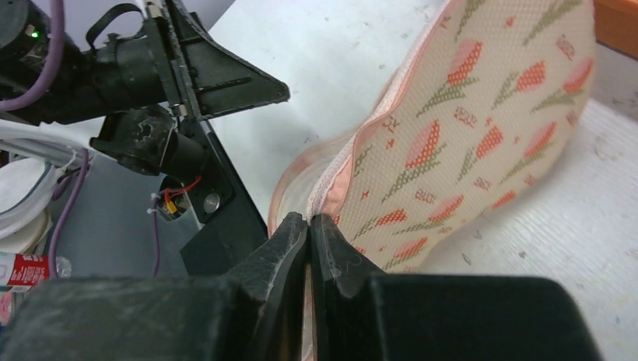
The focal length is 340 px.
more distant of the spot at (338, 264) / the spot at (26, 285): spot at (26, 285)
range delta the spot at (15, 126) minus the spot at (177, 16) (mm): 185
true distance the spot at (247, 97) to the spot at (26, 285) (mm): 583
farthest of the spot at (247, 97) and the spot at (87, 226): spot at (87, 226)
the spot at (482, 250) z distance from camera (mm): 302
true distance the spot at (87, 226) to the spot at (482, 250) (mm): 679
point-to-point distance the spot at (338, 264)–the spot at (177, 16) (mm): 250
